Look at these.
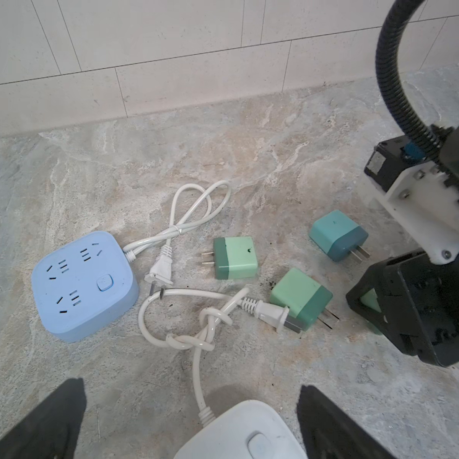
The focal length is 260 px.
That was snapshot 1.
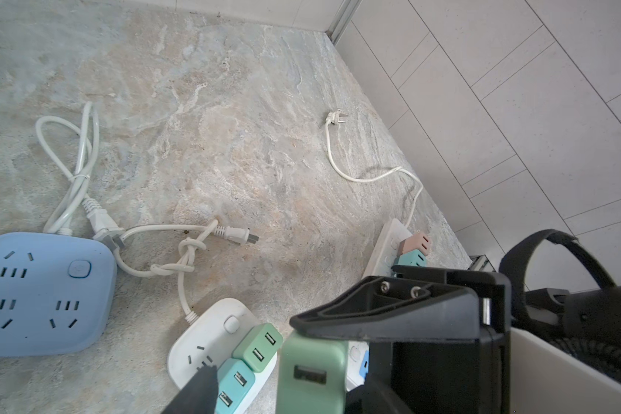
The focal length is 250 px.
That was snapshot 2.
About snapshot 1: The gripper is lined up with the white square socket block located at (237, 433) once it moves 1.4 inches to the right and 4.5 inches down.
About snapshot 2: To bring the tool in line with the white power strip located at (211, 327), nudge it left.
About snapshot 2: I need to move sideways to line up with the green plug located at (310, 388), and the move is 0.3 inches to the right.
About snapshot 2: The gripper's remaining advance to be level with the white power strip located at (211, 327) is 5.4 inches.
